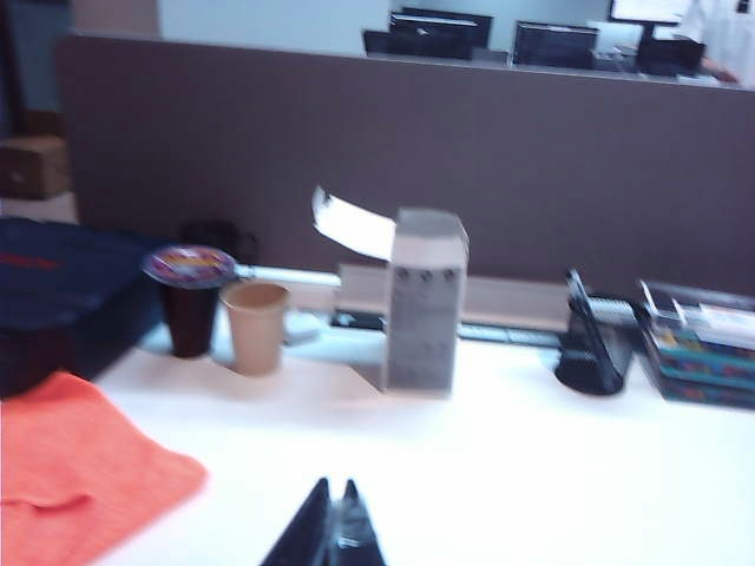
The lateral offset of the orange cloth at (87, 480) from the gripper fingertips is 24.2 cm left.
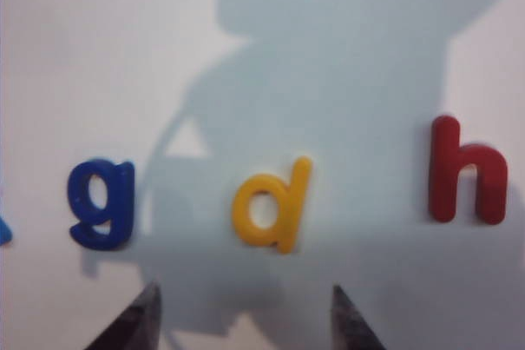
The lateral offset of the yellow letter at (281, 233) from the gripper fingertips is 0.8 cm right.
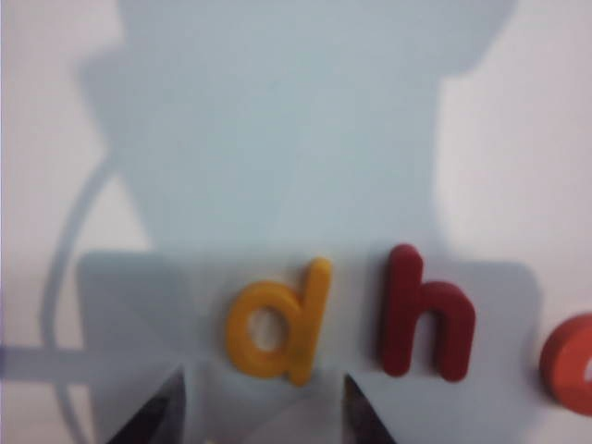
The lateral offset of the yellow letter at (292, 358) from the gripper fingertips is 0.7 cm right.
